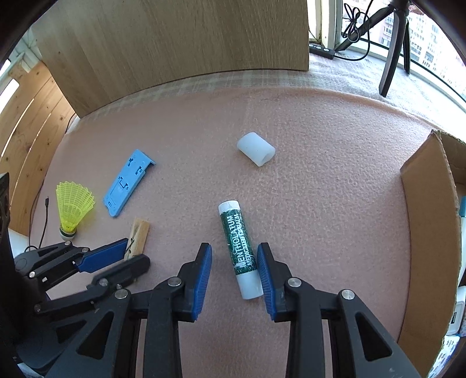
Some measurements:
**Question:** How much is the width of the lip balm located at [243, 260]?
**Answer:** 1.4cm.

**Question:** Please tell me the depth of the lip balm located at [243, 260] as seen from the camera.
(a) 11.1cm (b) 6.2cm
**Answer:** (a)

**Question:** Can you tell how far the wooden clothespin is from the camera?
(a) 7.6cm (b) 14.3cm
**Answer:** (b)

